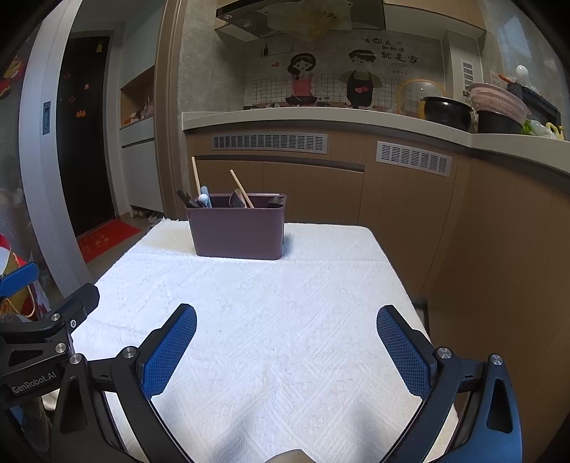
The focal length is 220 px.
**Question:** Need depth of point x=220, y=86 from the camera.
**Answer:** I'd say 1145 mm.

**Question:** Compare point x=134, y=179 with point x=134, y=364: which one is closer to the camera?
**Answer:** That's point x=134, y=364.

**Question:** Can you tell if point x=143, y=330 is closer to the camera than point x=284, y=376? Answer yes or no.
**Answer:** No

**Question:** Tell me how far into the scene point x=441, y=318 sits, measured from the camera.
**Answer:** Depth: 671 mm.

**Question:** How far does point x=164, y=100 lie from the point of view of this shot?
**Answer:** Its depth is about 858 mm.

